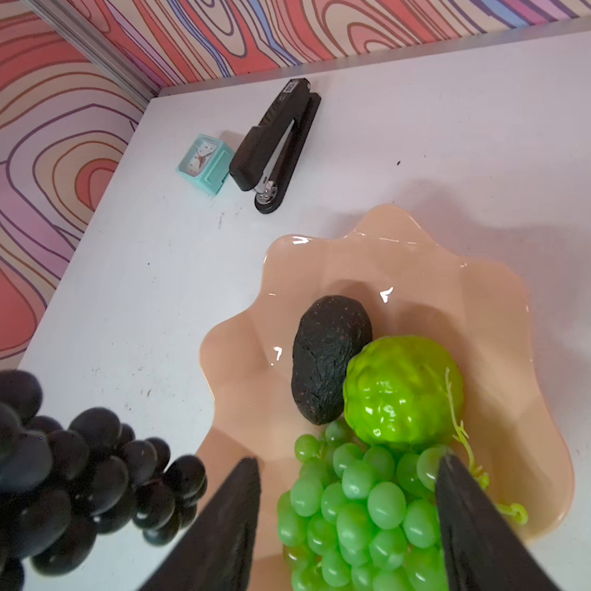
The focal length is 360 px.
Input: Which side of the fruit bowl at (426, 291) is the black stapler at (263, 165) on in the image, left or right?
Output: Left.
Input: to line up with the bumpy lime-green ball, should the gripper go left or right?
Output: Right.
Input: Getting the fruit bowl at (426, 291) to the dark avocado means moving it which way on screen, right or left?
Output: Left.
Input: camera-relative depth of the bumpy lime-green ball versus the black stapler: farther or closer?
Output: Closer.
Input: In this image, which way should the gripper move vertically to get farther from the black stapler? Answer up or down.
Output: Down.
